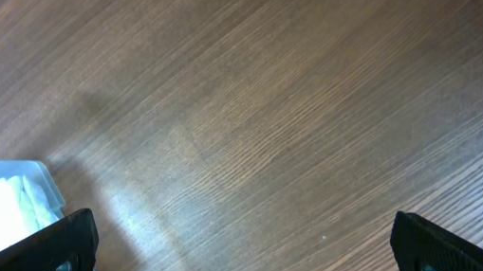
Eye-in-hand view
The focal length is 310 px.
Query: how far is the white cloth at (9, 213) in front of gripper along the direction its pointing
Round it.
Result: 17 centimetres
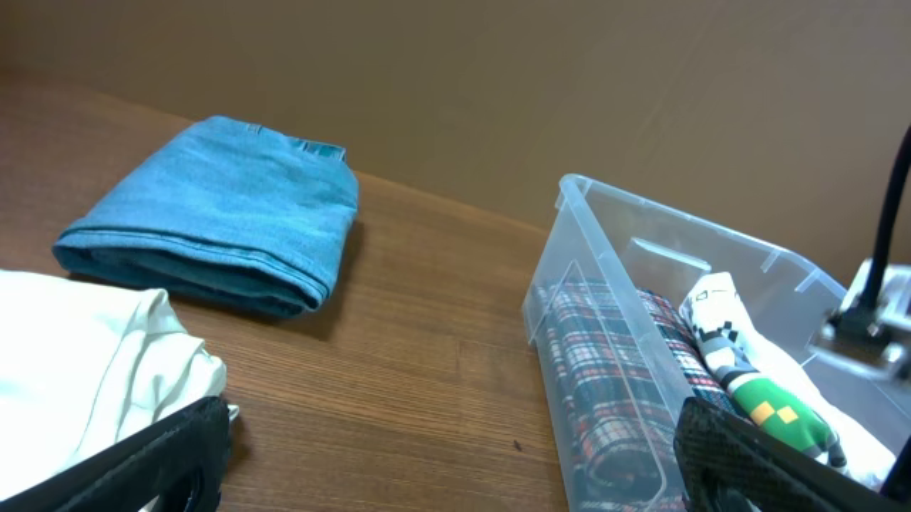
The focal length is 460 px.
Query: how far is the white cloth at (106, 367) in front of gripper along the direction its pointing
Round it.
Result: 8 centimetres
